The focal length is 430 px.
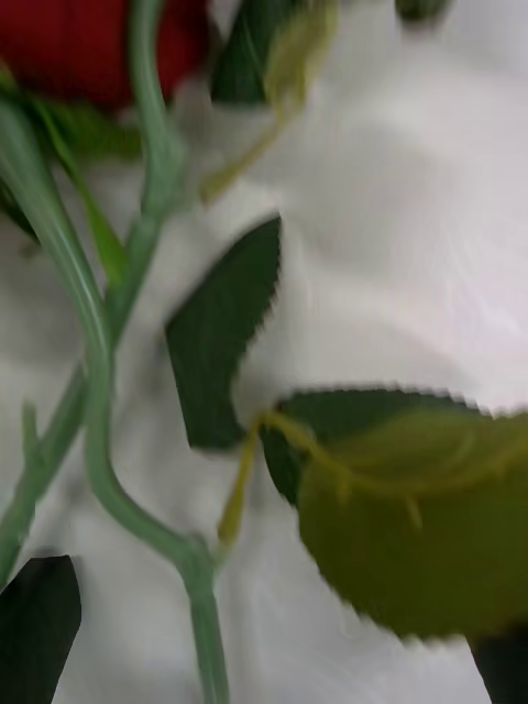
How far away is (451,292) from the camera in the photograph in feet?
0.323

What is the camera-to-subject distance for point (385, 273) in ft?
0.320

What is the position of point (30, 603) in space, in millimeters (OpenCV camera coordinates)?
(-44, 49, 83)

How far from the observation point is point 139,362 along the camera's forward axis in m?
0.098

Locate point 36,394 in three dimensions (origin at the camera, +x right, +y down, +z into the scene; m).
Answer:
(-0.050, 0.009, 0.097)

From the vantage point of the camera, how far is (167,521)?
10.1 cm

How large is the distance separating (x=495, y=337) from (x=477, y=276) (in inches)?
0.58

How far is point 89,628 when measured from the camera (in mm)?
102

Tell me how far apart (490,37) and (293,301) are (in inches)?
2.86

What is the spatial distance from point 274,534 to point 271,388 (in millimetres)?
35

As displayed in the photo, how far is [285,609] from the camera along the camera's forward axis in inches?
4.04

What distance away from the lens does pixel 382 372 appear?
0.099m

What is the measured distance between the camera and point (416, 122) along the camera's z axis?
0.096 meters

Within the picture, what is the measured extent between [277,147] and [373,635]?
0.117 meters

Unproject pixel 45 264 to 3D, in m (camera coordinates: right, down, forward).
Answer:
(-0.047, -0.020, 0.095)

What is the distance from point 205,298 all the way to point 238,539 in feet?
0.186

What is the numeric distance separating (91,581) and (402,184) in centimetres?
11.6

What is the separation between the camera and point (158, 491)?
101mm
